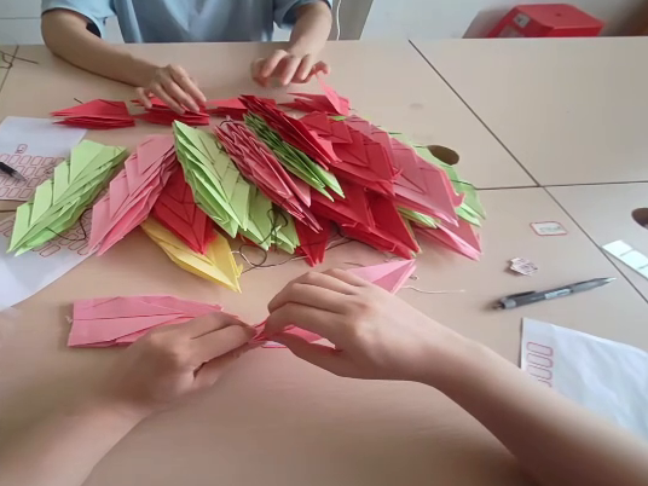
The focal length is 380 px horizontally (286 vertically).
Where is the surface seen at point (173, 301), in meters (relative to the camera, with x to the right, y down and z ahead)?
(-0.133, 0.069, 0.317)

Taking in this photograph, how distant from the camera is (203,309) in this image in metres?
0.319

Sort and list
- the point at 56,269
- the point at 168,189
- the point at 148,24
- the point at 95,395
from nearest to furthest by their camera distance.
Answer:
1. the point at 95,395
2. the point at 56,269
3. the point at 168,189
4. the point at 148,24

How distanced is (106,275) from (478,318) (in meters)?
0.365

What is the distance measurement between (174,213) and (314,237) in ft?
0.488

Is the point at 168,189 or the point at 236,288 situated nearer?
the point at 236,288

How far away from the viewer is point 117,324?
11.67 inches

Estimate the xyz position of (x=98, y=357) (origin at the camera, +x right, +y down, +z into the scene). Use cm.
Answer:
(-18.8, 12.7, 27.9)

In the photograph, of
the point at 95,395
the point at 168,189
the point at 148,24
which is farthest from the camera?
the point at 148,24

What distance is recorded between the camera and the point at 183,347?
229 mm

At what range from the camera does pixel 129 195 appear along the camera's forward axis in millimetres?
368

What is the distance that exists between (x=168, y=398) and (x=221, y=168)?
0.975 ft

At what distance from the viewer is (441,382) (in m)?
0.260

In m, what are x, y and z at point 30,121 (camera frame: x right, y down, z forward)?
(-0.397, -0.225, 0.467)

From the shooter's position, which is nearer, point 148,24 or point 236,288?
point 236,288

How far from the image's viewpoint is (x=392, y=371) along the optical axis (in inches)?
10.03

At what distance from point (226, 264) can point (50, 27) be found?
61.1cm

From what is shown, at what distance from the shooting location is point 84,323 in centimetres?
29.2

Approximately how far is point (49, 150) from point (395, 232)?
1.454ft

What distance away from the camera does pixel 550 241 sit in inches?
20.00

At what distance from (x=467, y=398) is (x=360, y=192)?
0.246m

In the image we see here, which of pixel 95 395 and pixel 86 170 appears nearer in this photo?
pixel 95 395

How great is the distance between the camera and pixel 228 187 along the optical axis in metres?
0.374
